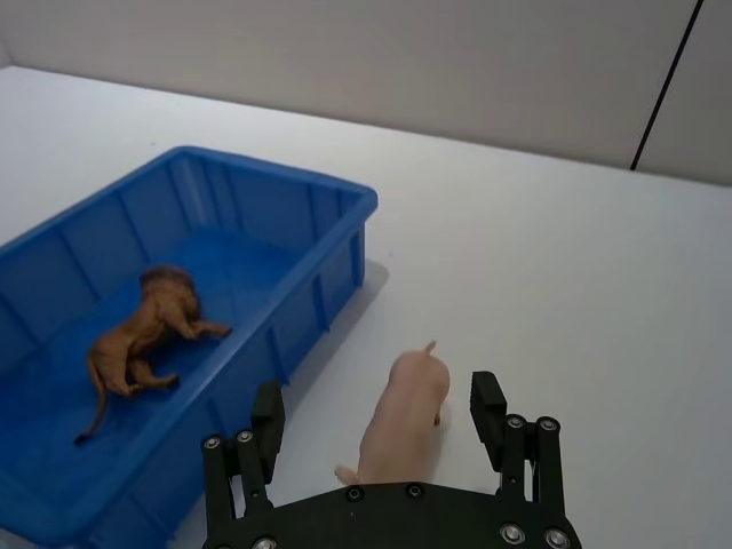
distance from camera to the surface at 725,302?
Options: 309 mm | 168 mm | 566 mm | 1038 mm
309 mm
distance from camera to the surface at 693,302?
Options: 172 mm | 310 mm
310 mm
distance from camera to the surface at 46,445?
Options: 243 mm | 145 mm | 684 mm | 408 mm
243 mm
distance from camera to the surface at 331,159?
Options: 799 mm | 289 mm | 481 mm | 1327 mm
481 mm
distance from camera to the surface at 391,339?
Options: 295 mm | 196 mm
295 mm
